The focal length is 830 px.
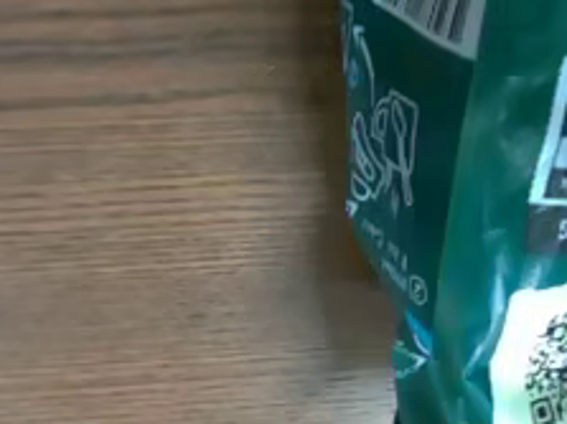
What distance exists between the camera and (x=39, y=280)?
0.20m

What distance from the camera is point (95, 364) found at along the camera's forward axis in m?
0.21

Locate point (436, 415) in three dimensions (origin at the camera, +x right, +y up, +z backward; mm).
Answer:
(33, -44, -174)

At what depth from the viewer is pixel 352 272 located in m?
0.20

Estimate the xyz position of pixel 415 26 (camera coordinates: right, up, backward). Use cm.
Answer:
(1.9, 2.6, -11.5)

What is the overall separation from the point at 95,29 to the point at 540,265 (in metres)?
0.11

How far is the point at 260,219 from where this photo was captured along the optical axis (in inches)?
7.72

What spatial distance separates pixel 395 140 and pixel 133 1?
2.99 inches

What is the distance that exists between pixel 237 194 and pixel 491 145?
0.10 meters

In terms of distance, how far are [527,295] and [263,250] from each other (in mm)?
94

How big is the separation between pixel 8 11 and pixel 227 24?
0.04m

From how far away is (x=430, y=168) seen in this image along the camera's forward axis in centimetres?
11.4

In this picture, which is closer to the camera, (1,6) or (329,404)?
(1,6)

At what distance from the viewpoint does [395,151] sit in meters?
0.12

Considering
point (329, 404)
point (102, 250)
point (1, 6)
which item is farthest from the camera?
point (329, 404)

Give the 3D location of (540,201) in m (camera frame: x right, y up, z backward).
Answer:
(0.035, 0.001, -0.108)

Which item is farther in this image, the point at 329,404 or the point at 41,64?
the point at 329,404

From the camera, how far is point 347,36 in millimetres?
140

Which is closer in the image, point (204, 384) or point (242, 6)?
point (242, 6)

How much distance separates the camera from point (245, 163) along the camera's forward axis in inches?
7.46

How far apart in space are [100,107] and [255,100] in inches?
1.29

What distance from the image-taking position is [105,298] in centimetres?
20.4

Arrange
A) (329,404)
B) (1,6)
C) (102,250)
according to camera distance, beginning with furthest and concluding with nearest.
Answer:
(329,404)
(102,250)
(1,6)
